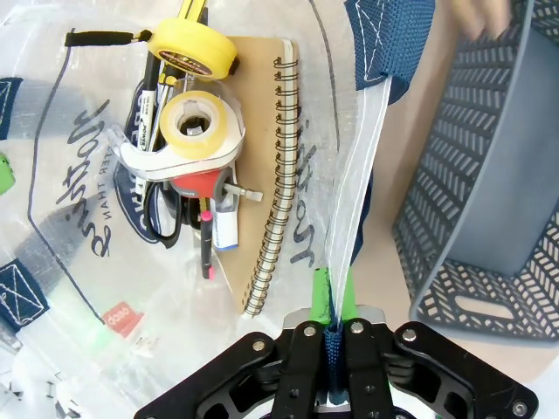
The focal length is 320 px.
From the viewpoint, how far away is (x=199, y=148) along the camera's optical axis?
0.513ft

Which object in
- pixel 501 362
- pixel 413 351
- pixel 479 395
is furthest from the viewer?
pixel 501 362

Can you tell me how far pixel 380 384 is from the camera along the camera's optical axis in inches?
2.82

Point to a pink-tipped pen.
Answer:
(207,250)

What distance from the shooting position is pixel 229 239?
197 millimetres

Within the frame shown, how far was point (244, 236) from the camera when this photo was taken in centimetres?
19.1

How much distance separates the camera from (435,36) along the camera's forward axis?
0.230 meters

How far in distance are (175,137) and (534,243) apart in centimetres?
38.1

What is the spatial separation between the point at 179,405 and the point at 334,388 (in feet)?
0.172

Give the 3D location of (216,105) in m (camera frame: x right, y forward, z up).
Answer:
(-0.030, 0.155, 0.058)

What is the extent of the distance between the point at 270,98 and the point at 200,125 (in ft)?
0.153

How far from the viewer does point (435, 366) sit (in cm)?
7.9

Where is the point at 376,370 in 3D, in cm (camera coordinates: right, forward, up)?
(2.8, 7.7, -4.1)

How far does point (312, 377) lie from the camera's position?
0.263 ft

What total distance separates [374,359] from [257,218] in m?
0.109

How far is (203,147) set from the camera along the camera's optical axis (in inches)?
6.16

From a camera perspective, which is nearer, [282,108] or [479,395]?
[479,395]

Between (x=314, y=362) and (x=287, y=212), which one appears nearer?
(x=314, y=362)
